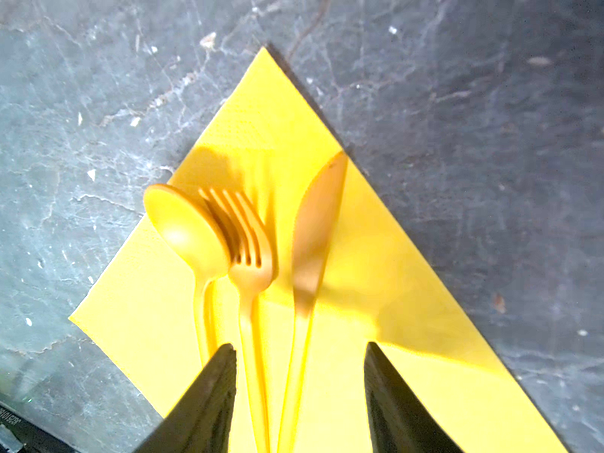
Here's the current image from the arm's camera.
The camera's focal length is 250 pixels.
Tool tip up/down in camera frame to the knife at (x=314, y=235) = up
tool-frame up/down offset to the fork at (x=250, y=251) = up: 31 millimetres
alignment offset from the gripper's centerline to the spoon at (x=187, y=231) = left: 43 millimetres, then up: 38 millimetres
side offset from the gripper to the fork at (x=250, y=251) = left: 18 millimetres
